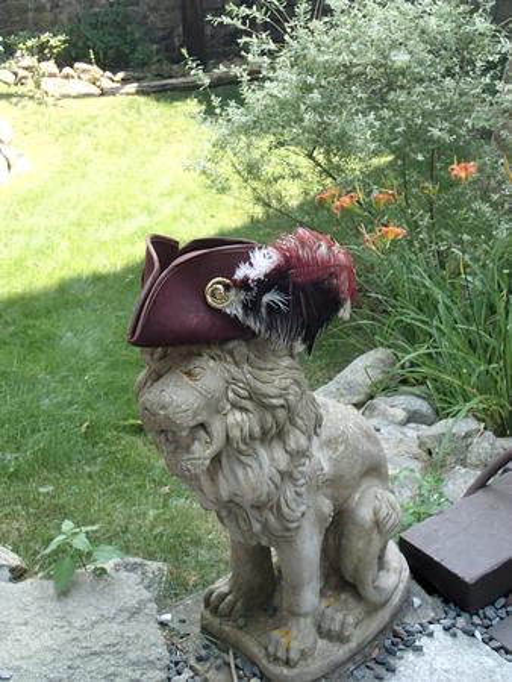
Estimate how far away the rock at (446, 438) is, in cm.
222.0
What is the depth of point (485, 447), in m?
2.17
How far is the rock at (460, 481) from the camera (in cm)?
207.0
